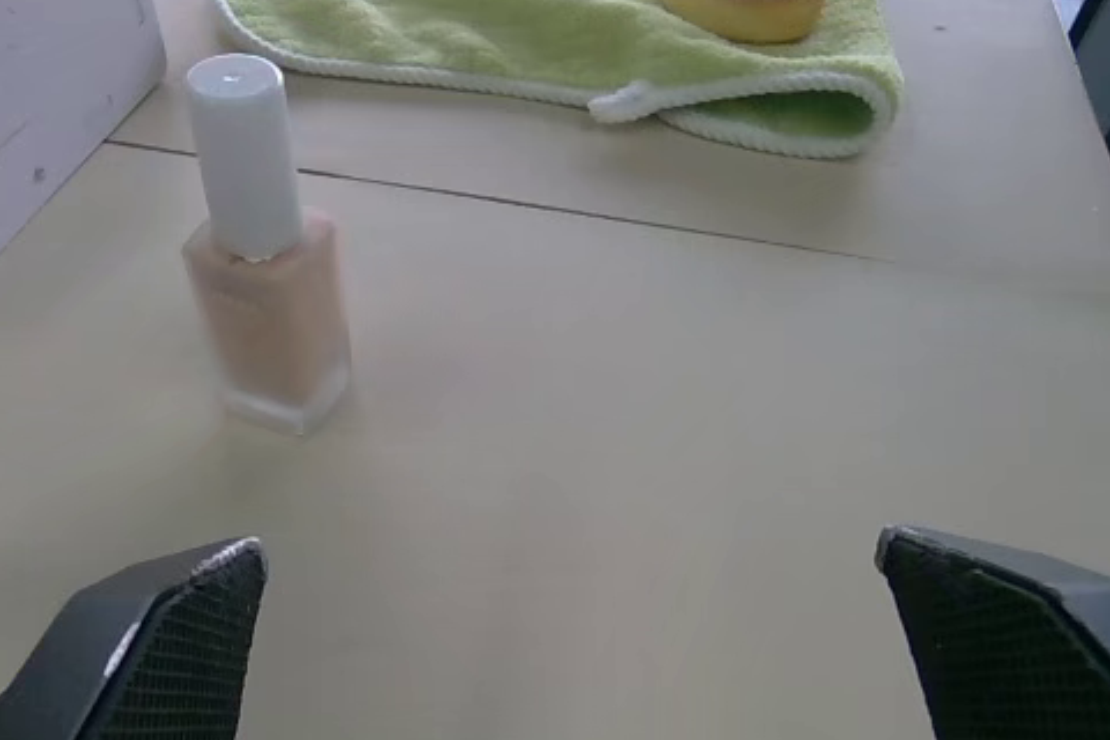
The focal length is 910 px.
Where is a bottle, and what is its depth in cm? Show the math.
Position in the image: (260, 260)
Edge pixels: (235, 56), (283, 428)
Apparent size = √((283 - 235)² + (428 - 56)²) = 375 px
True size ≈ 10.7 cm
Depth = focal length × true size / apparent size = 910 × 10.7 / 375 = 26.0 cm
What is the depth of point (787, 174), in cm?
37.9
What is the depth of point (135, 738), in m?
0.067
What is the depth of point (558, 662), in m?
0.237
